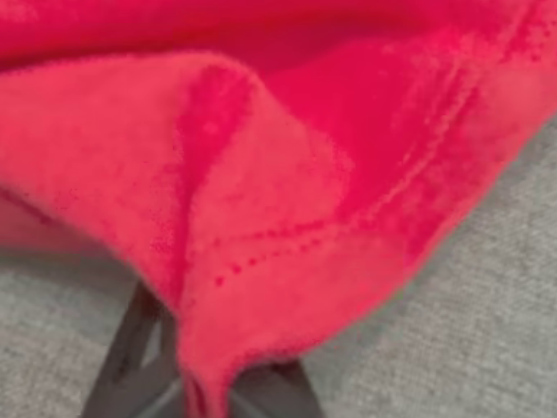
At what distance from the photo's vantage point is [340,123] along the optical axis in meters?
0.120

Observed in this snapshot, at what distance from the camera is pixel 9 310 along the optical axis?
0.110 meters

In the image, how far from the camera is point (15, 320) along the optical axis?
0.359 ft

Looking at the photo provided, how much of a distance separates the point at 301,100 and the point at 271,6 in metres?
0.016

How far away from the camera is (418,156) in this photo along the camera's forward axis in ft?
0.373

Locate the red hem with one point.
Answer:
[259, 221]

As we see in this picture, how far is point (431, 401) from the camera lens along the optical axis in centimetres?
11.5

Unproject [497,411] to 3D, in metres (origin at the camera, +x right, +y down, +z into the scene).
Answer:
(0.034, 0.032, 0.116)

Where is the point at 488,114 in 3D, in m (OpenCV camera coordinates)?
(0.033, -0.015, 0.120)

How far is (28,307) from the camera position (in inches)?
4.36

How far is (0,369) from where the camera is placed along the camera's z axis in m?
0.106

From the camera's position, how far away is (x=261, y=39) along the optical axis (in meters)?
0.126
